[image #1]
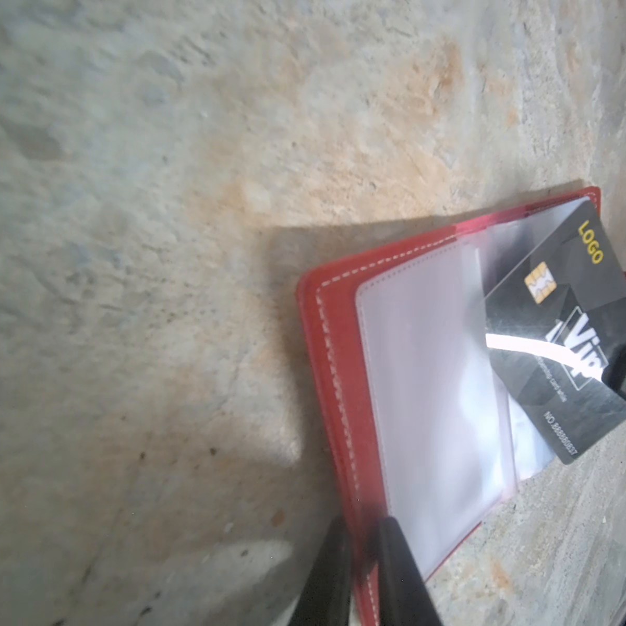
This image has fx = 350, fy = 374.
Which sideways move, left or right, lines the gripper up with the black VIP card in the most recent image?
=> right
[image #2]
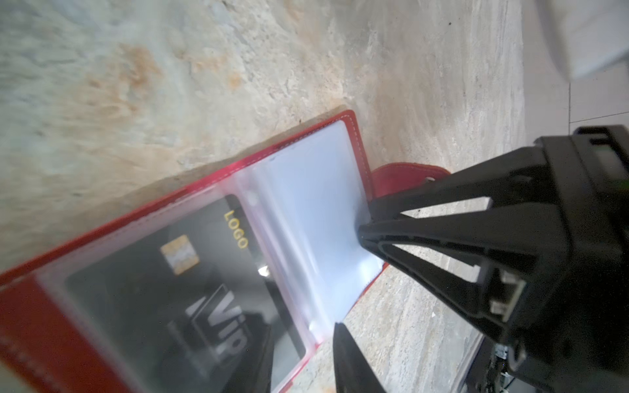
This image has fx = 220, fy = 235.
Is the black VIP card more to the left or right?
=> left
